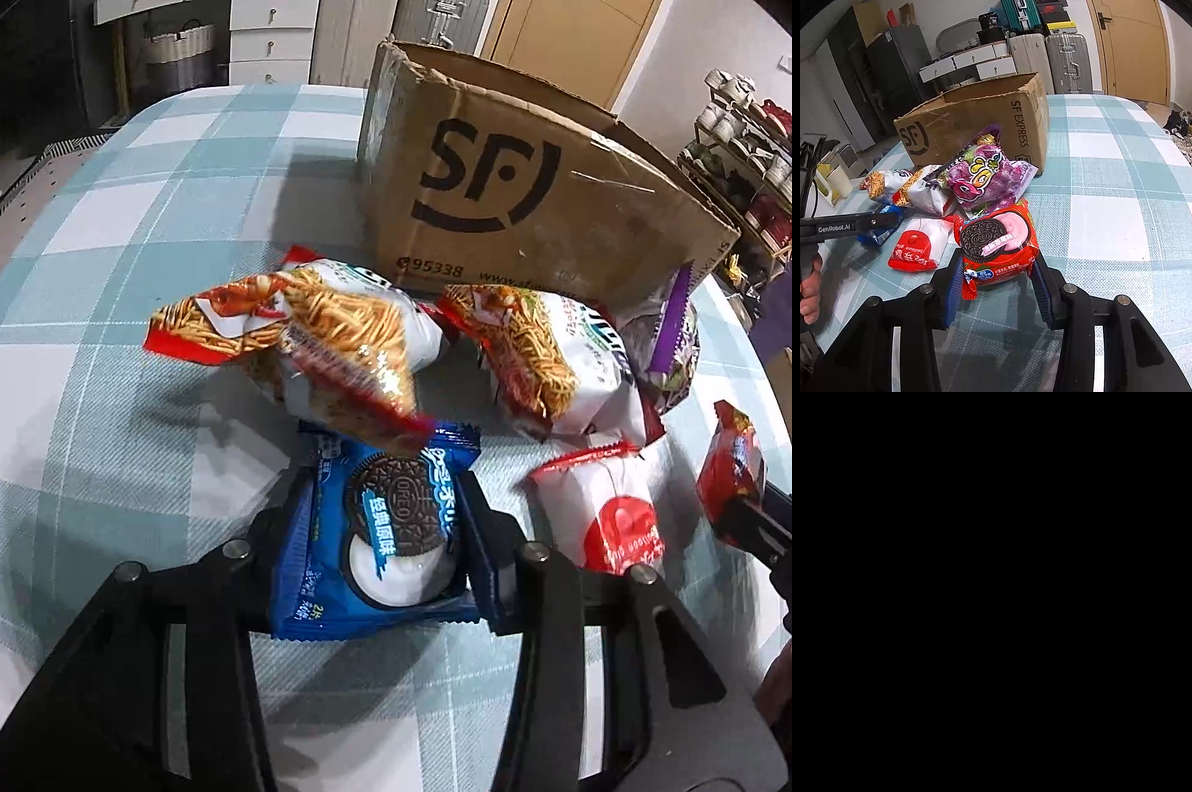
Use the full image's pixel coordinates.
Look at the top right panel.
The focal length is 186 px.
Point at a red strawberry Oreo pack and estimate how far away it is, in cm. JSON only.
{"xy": [997, 241], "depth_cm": 11.0}
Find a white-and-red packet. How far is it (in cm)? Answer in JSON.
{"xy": [919, 247], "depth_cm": 15.6}
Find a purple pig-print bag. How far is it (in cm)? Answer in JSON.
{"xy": [985, 178], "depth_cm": 16.3}
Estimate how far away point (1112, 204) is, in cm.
15.9
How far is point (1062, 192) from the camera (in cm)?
18.8
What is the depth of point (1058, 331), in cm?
10.2
